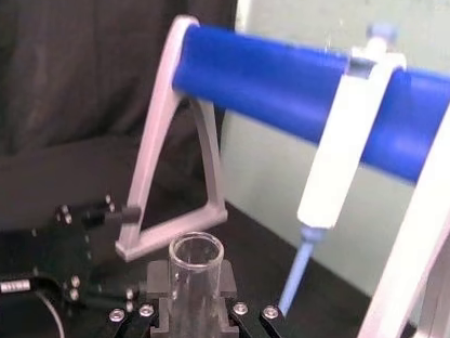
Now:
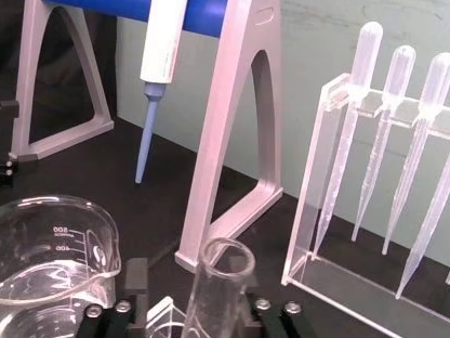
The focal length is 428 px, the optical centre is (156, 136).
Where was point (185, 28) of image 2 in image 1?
[363, 160]
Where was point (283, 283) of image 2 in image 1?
out of view
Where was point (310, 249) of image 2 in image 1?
out of view
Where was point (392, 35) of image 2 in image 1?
out of view
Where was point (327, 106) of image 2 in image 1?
out of view
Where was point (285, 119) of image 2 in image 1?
hidden
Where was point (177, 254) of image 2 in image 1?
out of view
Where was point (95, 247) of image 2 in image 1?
out of view
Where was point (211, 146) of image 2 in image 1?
[390, 320]
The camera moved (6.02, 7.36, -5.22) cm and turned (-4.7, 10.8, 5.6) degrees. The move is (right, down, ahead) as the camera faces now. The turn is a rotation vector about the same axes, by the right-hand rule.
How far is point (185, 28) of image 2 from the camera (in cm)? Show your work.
In image 1: (363, 160)
Lens distortion: small
Without the rotation = (363, 160) rotated by (4.7, -10.8, -5.6) degrees = (271, 109)
Disparity in x = 271 - 185 = 86 px
Pixels from centre = 271 - 156 = 115 px
Depth = (focal length × move right - pixels from centre × move ahead) / disparity = (428 × 6.02 - 115 × (-5.22)) / 86 = (2576.56 - (-600.3)) / 86 = 3176.86 / 86 = 36.9 cm
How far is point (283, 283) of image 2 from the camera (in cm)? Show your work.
In image 1: out of view, so can't triangulate
Estimated depth ≈ 38.2 cm
